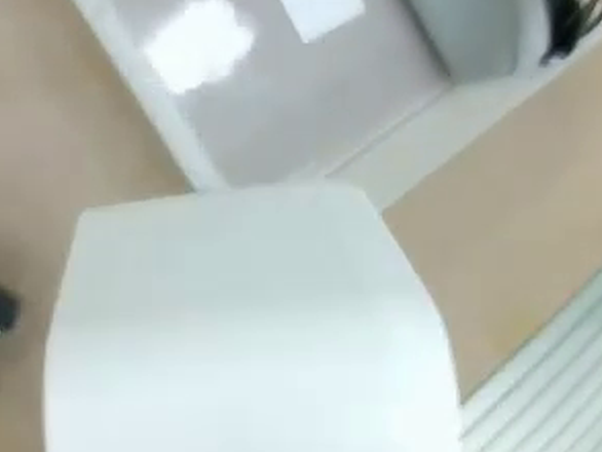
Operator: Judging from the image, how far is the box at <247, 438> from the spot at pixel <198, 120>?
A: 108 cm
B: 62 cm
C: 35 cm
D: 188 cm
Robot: C
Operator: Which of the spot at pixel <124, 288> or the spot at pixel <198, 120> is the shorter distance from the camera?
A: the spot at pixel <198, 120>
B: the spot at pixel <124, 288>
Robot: B
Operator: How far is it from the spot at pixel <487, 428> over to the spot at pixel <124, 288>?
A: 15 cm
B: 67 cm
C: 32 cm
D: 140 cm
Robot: B
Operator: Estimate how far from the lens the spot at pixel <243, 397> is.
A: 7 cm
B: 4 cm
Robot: A
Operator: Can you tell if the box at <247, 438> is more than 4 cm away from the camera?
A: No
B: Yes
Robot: B
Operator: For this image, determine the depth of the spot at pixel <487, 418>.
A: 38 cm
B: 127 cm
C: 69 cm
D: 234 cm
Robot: C
